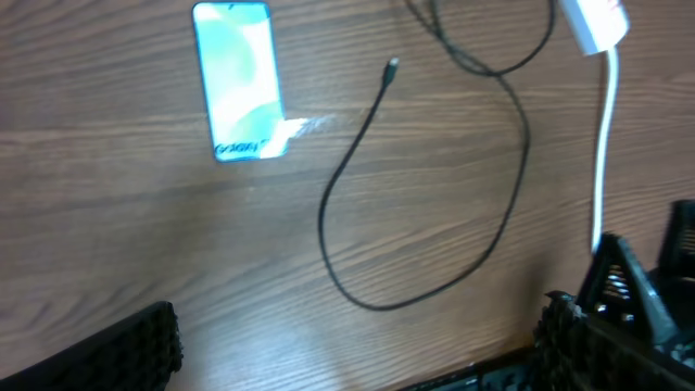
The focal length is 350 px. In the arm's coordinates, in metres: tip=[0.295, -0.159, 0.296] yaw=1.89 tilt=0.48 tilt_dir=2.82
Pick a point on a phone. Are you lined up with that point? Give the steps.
Phone: at (232, 23)
Where the gripper would land: (263, 205)
Offset right in the picture ~ -0.030 m
Offset up in the picture ~ 0.185 m
Picture right, in the arm's axes = (cos(yaw), sin(yaw)) = (cos(1.89), sin(1.89)) = (-0.314, 0.949)
Picture up, in the arm's axes = (-sin(yaw), cos(yaw)) = (-0.949, -0.314)
Move = offset right * picture right + offset up * picture up = -0.030 * (-0.314, 0.949) + 0.185 * (-0.949, -0.314) = (-0.166, -0.087) m
Target = tip + move = (0.295, -0.159) + (-0.166, -0.087) = (0.129, -0.246) m
Length of the move = sqrt((-0.166)**2 + (-0.087)**2) = 0.187 m
Lined up (within 0.02 m)? 0.187 >= 0.02, so no
